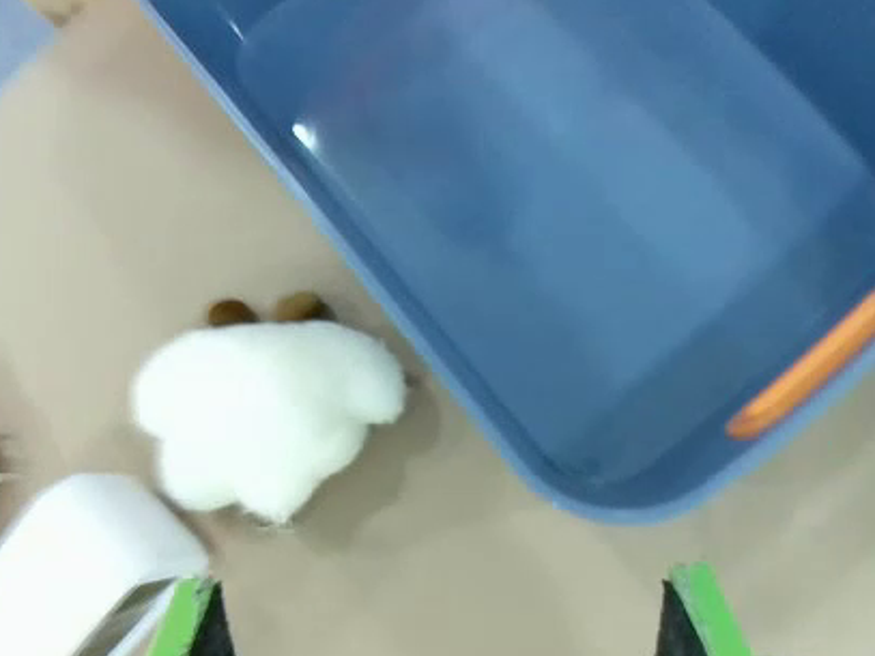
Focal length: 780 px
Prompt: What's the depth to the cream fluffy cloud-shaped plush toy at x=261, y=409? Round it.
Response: about 0.28 metres

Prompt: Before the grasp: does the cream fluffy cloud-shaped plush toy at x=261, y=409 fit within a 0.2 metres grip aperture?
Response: yes

